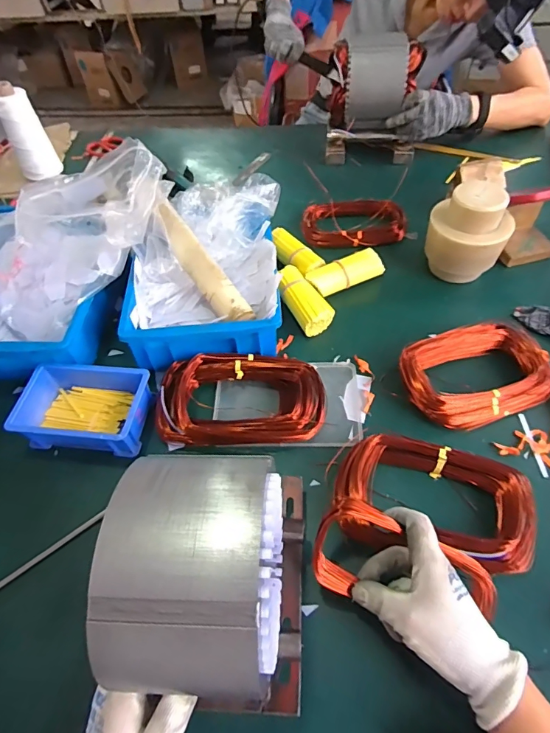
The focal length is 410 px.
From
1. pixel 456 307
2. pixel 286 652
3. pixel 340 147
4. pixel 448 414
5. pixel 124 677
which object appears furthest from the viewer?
pixel 340 147

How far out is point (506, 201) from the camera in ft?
1.819

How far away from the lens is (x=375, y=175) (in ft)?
2.823

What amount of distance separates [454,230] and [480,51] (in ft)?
2.332

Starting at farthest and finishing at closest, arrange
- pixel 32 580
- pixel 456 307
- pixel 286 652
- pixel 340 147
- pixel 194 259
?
1. pixel 340 147
2. pixel 456 307
3. pixel 194 259
4. pixel 32 580
5. pixel 286 652

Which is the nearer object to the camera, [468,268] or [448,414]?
[448,414]

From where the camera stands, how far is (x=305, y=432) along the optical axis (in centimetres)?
49.6

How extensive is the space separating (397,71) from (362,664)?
3.030ft

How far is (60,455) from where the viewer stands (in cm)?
50.8

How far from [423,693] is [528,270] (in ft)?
1.965

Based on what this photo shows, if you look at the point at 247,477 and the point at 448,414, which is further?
the point at 448,414

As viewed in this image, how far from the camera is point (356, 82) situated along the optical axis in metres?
0.774

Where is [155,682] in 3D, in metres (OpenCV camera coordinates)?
(-0.072, 0.191, 0.251)

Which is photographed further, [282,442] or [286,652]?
[282,442]

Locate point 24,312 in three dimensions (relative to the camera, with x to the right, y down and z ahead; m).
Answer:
(-0.342, -0.074, 0.566)

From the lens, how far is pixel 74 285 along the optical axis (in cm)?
56.3

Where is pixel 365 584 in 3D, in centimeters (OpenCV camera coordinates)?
(8.0, 19.3, 36.7)

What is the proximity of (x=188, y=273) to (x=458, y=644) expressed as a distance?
48.8 cm

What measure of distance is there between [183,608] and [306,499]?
9.52 inches

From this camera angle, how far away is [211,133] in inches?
40.38

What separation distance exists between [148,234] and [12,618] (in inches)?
18.71

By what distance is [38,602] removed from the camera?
41.3cm

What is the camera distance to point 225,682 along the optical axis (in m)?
0.243
